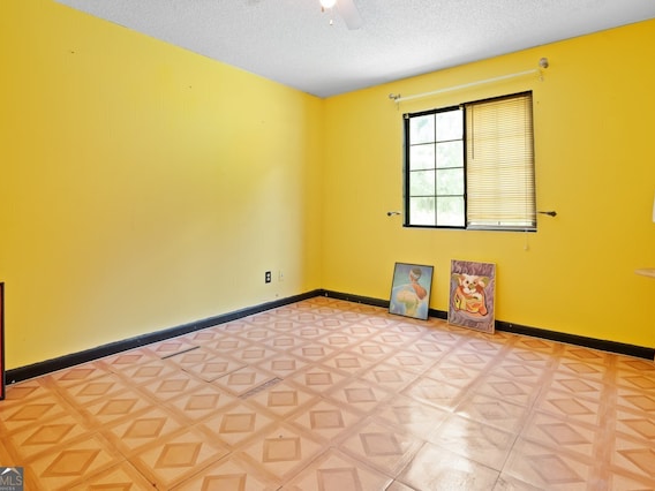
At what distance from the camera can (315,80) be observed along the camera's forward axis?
165 inches

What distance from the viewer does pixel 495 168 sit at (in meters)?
3.66

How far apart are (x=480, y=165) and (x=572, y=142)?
778 millimetres

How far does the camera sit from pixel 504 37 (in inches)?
125

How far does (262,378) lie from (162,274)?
55.6 inches

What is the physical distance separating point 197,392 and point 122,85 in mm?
2435

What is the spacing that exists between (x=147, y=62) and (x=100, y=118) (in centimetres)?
65

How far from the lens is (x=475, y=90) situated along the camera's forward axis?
370 centimetres

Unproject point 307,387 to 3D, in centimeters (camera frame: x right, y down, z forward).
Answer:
(-13, 93, 244)

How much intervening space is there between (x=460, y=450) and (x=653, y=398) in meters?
1.45

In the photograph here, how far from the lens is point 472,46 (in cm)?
334

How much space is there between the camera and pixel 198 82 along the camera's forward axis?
11.4ft

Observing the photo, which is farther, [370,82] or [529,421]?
[370,82]

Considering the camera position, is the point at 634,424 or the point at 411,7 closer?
the point at 634,424

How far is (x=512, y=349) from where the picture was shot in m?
3.17

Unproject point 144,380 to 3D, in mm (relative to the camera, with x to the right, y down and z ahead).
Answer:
(-1249, 925, 2519)

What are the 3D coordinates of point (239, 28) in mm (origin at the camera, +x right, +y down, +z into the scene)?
(-710, -1743, 2977)

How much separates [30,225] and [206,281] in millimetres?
1497

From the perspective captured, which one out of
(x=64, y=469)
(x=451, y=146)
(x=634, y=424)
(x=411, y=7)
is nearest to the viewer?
(x=64, y=469)

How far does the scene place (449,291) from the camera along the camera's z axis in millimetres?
3945

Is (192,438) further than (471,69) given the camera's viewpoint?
No

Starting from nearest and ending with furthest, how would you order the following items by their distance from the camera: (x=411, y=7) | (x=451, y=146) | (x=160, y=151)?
(x=411, y=7)
(x=160, y=151)
(x=451, y=146)

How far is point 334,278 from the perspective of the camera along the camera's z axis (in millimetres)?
4925
